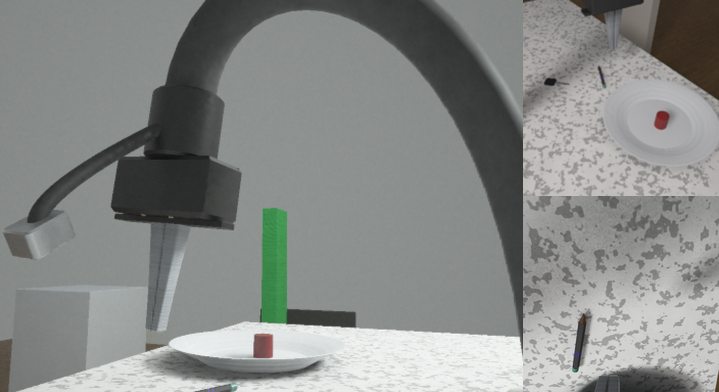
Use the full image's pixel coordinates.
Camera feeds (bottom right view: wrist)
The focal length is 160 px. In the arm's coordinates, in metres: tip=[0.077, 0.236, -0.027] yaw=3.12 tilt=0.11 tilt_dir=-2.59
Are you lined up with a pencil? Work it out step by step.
Pencil: at (579, 343)
Where the gripper would land: (612, 327)
Error right in the image ≈ -0.037 m
Error up in the image ≈ -0.015 m
Image right, in the arm's axes = (cos(yaw), sin(yaw)) = (cos(3.12), sin(3.12)) = (-1.000, 0.022)
Image up, in the arm's axes = (-sin(yaw), cos(yaw)) = (-0.022, -1.000)
Move = error right × image right + error up × image up = -0.037 × (-1.000, 0.022) + (-0.015) × (-0.022, -1.000) = (0.037, 0.014) m
Goal = tip + move = (0.077, 0.236) + (0.037, 0.014) = (0.114, 0.250) m
Distance to move = √(0.037² + 0.014²) = 0.040 m
Lined up (within 0.02 m)? 0.040 ≥ 0.02, so no
